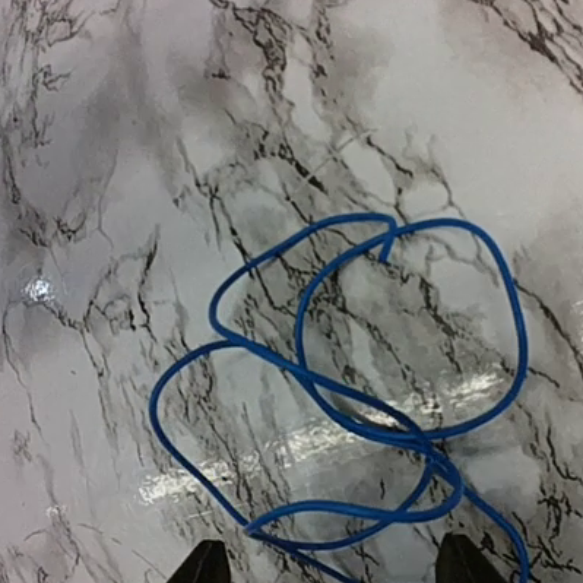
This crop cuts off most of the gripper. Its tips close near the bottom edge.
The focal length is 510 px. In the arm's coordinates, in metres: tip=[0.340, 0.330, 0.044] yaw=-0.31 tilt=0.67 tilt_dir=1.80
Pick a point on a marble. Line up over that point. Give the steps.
Marble: at (126, 126)
Spot straight below the gripper: (375, 525)
Gap right in the image ≈ -0.090 m
Gap up in the image ≈ 0.127 m
Image right, in the arm's axes = (cos(yaw), sin(yaw)) = (cos(-0.31), sin(-0.31)) = (0.952, -0.305)
Image up, in the arm's axes = (-sin(yaw), cos(yaw)) = (0.305, 0.952)
Move = gap right × image right + gap up × image up = -0.090 × (0.952, -0.305) + 0.127 × (0.305, 0.952) = (-0.047, 0.148) m
New position = tip + move = (0.340, 0.330) + (-0.047, 0.148) = (0.293, 0.478) m
Length of the move = √((-0.047)² + 0.148²) = 0.155 m
Lined up to begin with (within 0.02 m)? 0.155 ≥ 0.02, so no
